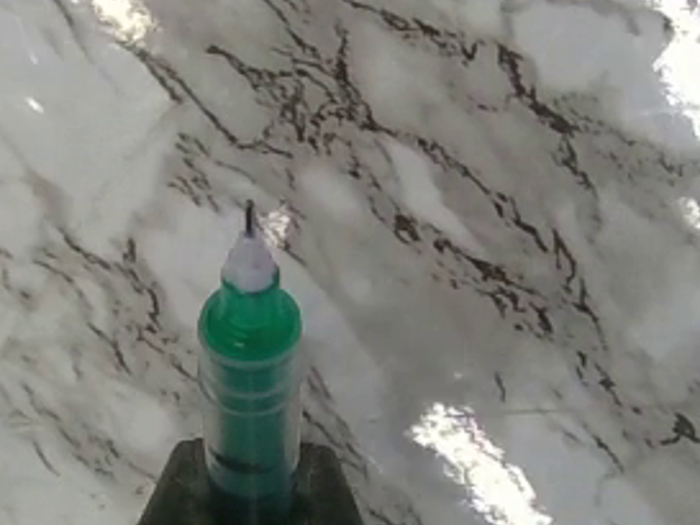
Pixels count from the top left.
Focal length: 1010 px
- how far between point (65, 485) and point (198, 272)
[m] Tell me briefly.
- Roughly 0.050 metres in a straight line.
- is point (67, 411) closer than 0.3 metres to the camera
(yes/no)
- yes
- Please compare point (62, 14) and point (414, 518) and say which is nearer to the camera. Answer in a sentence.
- Point (62, 14) is closest.
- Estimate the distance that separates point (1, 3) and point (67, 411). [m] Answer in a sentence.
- It's about 0.068 metres.
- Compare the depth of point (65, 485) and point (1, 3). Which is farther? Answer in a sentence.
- Point (65, 485) is further.
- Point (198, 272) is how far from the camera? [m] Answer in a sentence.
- The depth is 0.159 metres.
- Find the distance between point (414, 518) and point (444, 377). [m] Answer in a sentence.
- They're about 0.028 metres apart.
